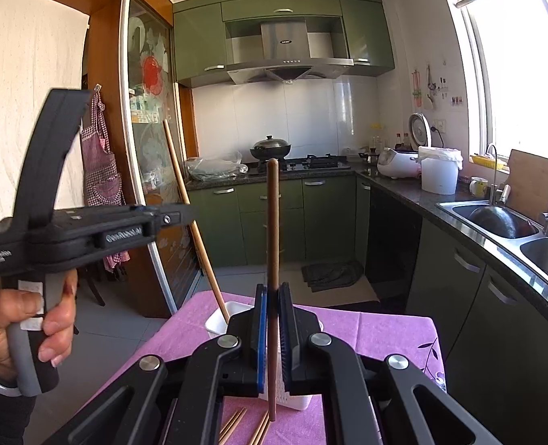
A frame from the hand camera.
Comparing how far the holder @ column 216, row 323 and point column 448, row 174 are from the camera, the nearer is the holder @ column 216, row 323.
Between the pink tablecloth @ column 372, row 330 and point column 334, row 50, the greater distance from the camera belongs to point column 334, row 50.
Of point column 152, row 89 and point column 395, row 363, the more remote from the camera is point column 152, row 89.
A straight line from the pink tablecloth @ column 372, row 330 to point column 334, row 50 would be 89.8 inches long.
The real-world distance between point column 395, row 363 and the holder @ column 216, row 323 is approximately 11.1 inches.
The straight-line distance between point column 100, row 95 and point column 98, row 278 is 73.3 inches.
